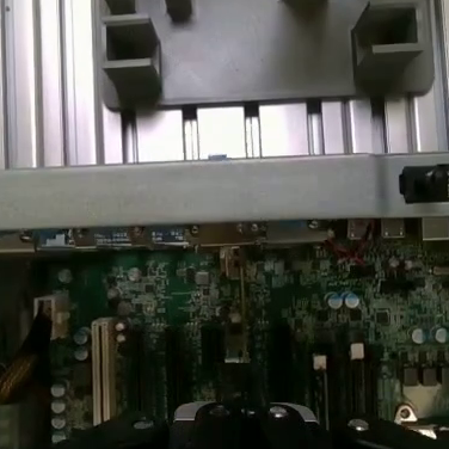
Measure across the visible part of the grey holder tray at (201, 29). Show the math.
True size ≈ 18.1 cm
Edges: (103, 25), (429, 16)
Size in pixels = √((429 - 103)² + (25 - 16)²) = 326 px
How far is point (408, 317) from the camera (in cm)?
26.6
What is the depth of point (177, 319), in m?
0.276
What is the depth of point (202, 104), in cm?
30.1
